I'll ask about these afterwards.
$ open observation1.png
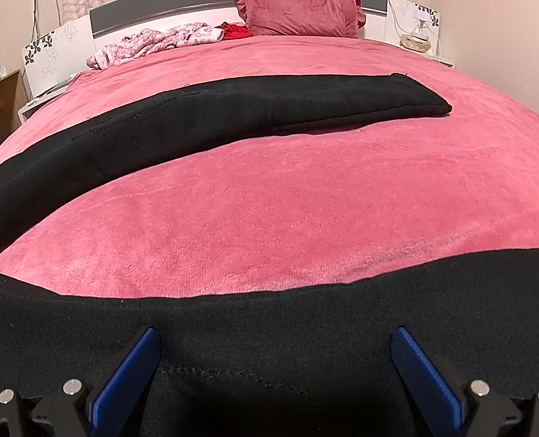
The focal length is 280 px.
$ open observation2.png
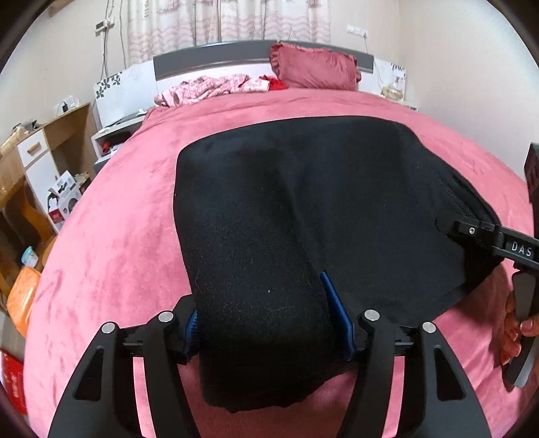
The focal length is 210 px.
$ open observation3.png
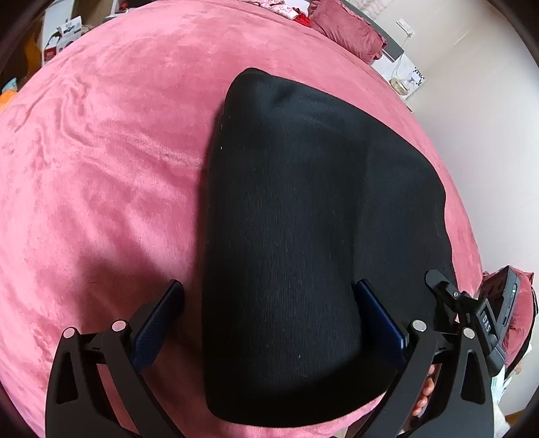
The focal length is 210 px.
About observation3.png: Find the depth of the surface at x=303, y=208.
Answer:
approx. 0.107 metres
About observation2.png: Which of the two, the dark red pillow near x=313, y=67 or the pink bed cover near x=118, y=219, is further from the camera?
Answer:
the dark red pillow
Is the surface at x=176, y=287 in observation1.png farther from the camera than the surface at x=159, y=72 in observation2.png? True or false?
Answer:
false
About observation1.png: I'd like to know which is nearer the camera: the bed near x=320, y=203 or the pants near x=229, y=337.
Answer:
the pants
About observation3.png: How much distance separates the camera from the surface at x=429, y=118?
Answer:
approx. 1.476 metres
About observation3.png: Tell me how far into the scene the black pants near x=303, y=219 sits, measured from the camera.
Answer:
approx. 0.104 metres
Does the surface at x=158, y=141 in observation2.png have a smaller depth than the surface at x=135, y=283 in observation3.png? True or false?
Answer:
false
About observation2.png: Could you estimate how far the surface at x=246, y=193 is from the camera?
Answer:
approx. 0.152 metres
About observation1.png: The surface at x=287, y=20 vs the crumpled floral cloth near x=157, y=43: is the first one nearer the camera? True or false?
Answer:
false
